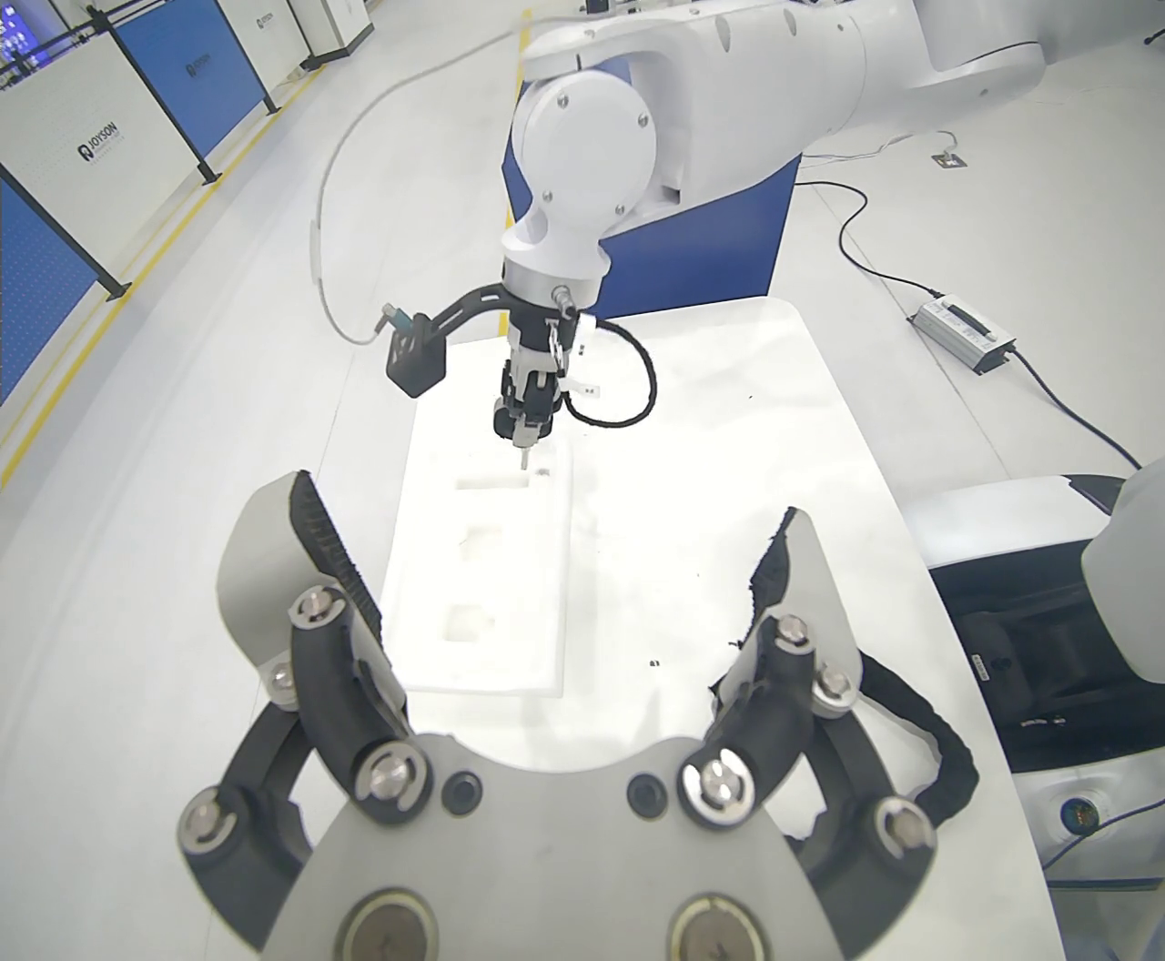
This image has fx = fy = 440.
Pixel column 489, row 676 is 4 cm above the work surface.
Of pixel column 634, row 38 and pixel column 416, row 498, pixel column 634, row 38 is higher.
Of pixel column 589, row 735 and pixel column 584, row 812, pixel column 589, row 735 is lower.
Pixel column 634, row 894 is 40 cm above the work surface.
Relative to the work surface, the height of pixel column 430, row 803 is 40 cm.
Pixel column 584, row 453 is 0 cm above the work surface.
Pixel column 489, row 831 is 40 cm above the work surface.
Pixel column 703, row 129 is 36 cm above the work surface.
